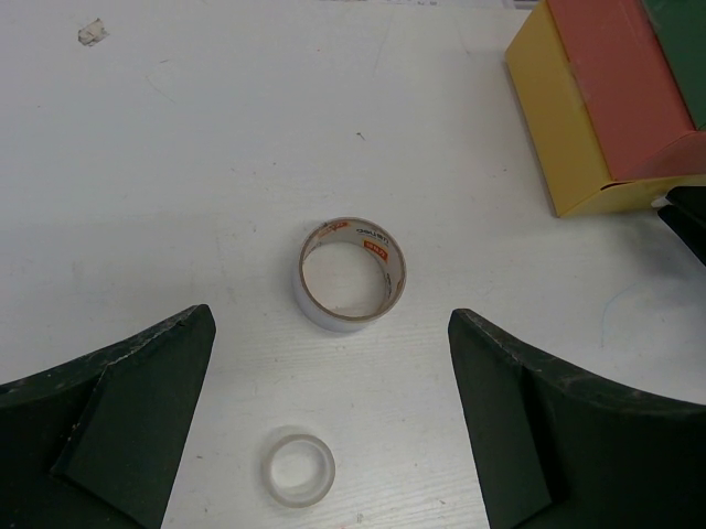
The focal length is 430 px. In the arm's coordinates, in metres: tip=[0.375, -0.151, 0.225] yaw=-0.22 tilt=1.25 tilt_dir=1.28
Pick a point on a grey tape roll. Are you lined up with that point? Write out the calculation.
Grey tape roll: pixel (322, 314)
Where the gripper would land, going straight down: (284, 380)
Error right in the image ≈ 0.023 m
Error up in the image ≈ 0.044 m
Image right, in the arm's axes = (cos(yaw), sin(yaw)) = (cos(-0.22), sin(-0.22)) = (0.976, -0.218)
Image up, in the arm's axes = (-sin(yaw), cos(yaw)) = (0.218, 0.976)
Move = error right × image right + error up × image up = 0.023 × (0.976, -0.218) + 0.044 × (0.218, 0.976) = (0.032, 0.038) m
New position = tip + move = (0.375, -0.151) + (0.032, 0.038) = (0.407, -0.113) m
Distance to move = √(0.032² + 0.038²) = 0.050 m
Lined up (within 0.02 m)? 0.050 ≥ 0.02, so no
